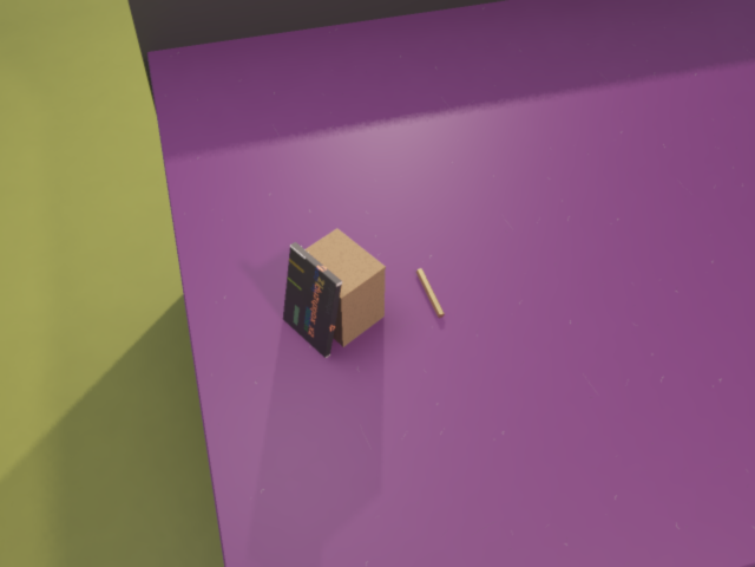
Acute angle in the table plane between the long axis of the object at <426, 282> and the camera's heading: 20°
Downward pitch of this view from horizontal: 50°
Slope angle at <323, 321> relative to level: 79°
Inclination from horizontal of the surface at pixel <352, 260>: 0°
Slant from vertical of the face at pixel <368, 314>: 0°
